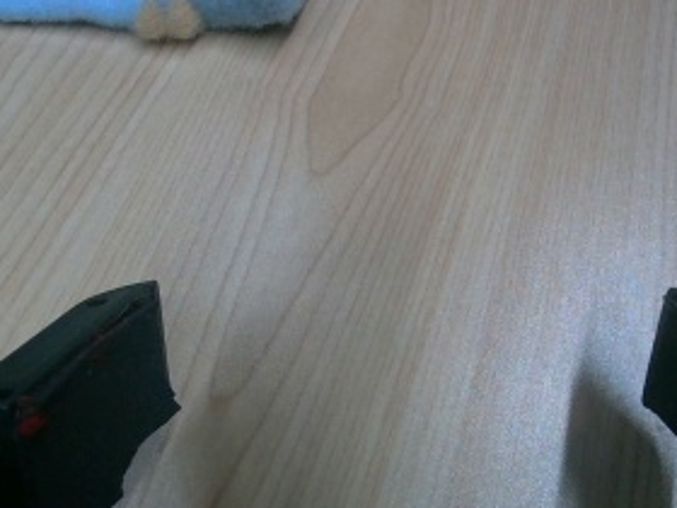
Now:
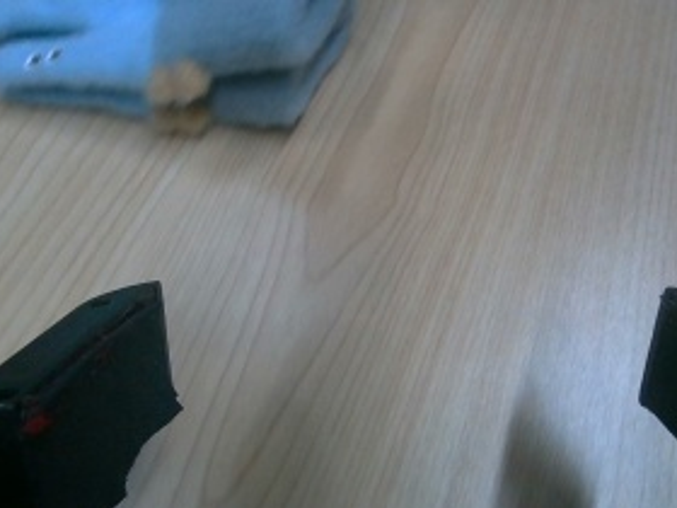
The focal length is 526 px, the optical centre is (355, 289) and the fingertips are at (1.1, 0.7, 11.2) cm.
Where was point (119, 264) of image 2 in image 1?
[112, 170]
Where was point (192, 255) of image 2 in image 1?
[189, 156]
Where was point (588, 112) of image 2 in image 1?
[599, 2]
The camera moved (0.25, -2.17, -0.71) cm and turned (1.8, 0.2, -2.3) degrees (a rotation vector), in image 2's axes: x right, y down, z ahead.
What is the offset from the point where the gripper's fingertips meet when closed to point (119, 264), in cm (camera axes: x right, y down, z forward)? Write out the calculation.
In image 1: (112, 170)
Lens distortion: small
Without the rotation = (112, 170) rotated by (-1.8, -0.2, 2.3) degrees = (116, 177)
Disparity in y = 177 - 264 = -87 px
Pixels from centre = 177 - 289 = -112 px
Depth = (focal length * move down - pixels from centre * move ahead) / disparity = (526 * (-2.17) - (-112) * (-0.71)) / (-87) = (-1141.42 - 79.52) / (-87) = -1220.94 / (-87) = 14.0 cm
Right of the camera = (x - centre x) * depth / focal length = (119 - 355) * 14.0 / 526 = -6.3 cm
Down from the camera = (y - centre y) * depth / focal length = (264 - 289) * 14.0 / 526 = -0.7 cm
From the fingertips = (right, down, depth) - fingertips = (-6.3, -0.7, 14.0) - (1.1, 0.7, 11.2) = (-7.4, -1.4, 2.8) cm
If I closed now, would that point be between the fingertips? no
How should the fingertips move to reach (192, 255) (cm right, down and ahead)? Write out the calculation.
In image 1: (189, 156)
Lens distortion: small
Without the rotation = (189, 156) rotated by (-1.8, -0.2, 2.3) degrees = (193, 167)
Disparity in y = 167 - 255 = -88 px
Pixels from centre = 167 - 289 = -122 px
Depth = (focal length * move down - pixels from centre * move ahead) / disparity = (526 * (-2.17) - (-122) * (-0.71)) / (-88) = (-1141.42 - 86.62) / (-88) = -1228.04 / (-88) = 14.0 cm
Right of the camera = (x - centre x) * depth / focal length = (192 - 355) * 14.0 / 526 = -4.3 cm
Down from the camera = (y - centre y) * depth / focal length = (255 - 289) * 14.0 / 526 = -0.9 cm
From the fingertips = (right, down, depth) - fingertips = (-4.3, -0.9, 14.0) - (1.1, 0.7, 11.2) = (-5.4, -1.6, 2.8) cm
If I closed now, would that point be between the fingertips? no
